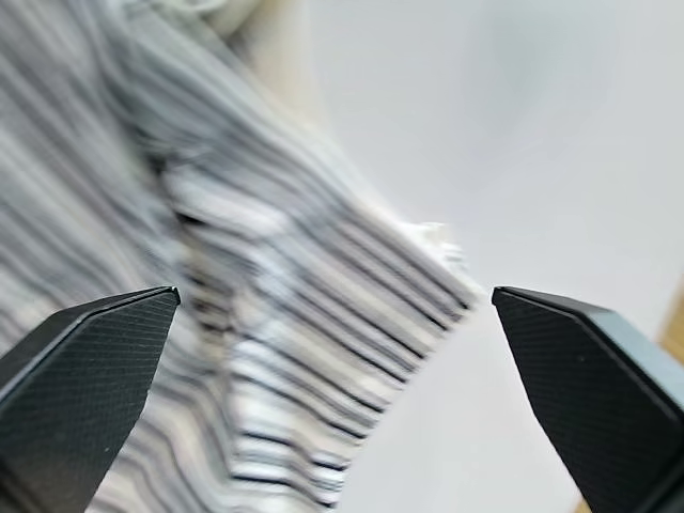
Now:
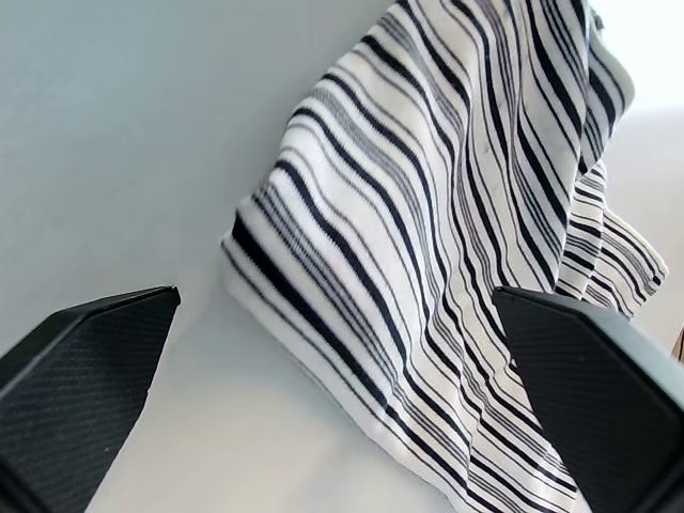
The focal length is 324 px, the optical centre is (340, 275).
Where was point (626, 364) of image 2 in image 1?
on the gripper
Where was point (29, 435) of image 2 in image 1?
on the gripper
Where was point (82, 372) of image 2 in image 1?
on the gripper
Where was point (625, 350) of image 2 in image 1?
on the gripper
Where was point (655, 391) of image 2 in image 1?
on the gripper
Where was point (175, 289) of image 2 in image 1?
on the gripper
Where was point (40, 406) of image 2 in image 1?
on the gripper
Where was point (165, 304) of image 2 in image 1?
on the gripper
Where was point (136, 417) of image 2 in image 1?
on the gripper
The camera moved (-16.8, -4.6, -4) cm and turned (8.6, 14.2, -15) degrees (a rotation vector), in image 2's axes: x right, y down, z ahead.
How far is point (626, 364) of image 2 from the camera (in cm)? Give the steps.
Match in image 1: it moves with the camera, so can't triangulate
Estimated depth ≈ 5.2 cm
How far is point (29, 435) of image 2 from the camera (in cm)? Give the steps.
Match in image 1: it moves with the camera, so can't triangulate
Estimated depth ≈ 5.1 cm
